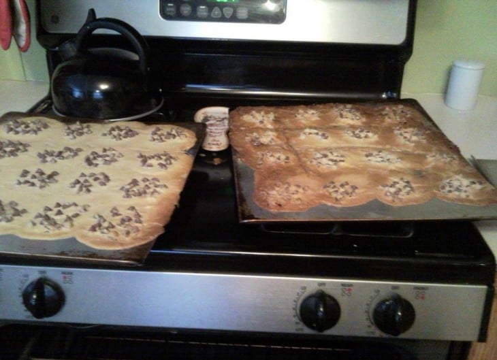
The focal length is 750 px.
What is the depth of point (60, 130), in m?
1.280
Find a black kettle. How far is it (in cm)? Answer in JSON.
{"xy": [103, 77], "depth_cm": 129.4}
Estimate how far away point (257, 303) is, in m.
1.069
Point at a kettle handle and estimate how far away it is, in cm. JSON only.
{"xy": [121, 30], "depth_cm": 129.5}
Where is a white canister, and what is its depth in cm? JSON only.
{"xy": [464, 84], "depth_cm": 149.5}
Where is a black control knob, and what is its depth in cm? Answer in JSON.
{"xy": [394, 315], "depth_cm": 104.4}
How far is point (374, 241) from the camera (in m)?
1.070
